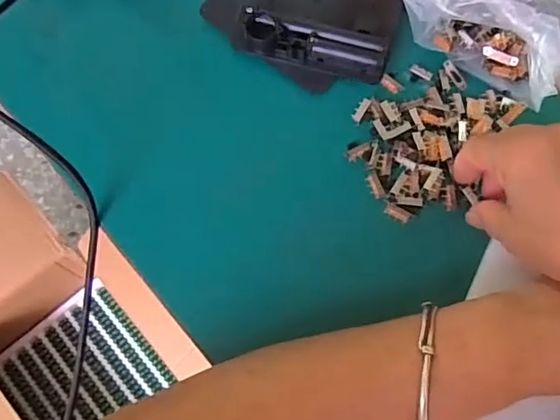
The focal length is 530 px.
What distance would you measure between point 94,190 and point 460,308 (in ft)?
0.75

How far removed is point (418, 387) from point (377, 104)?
0.629 feet

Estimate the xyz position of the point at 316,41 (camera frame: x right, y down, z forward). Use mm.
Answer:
(26, -117, 364)

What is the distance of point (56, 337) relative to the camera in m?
0.89

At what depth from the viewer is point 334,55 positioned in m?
0.36

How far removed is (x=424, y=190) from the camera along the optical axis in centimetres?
34.1

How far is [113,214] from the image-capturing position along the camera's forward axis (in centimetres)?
34.1

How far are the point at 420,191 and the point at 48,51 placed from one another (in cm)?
27.3

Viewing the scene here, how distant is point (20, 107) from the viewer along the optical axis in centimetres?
35.8

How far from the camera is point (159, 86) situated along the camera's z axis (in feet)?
1.20

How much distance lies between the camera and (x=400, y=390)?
24.9cm

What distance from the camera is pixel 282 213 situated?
0.36m

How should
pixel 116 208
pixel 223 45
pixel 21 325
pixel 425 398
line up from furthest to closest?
pixel 21 325, pixel 223 45, pixel 116 208, pixel 425 398

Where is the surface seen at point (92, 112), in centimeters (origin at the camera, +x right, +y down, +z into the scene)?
(-12.2, -6.5, 35.4)

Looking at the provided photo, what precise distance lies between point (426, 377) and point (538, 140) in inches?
5.10

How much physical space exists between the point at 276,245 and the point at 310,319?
2.11 inches

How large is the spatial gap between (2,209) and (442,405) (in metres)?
0.70

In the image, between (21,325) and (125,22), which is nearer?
(125,22)

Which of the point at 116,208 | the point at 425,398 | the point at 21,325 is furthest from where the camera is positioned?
the point at 21,325

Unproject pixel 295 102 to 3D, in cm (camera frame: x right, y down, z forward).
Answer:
(1.2, -7.7, 37.5)

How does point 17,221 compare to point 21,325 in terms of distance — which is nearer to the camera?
point 17,221

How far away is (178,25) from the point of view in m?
0.39

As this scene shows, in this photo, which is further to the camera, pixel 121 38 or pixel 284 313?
pixel 121 38
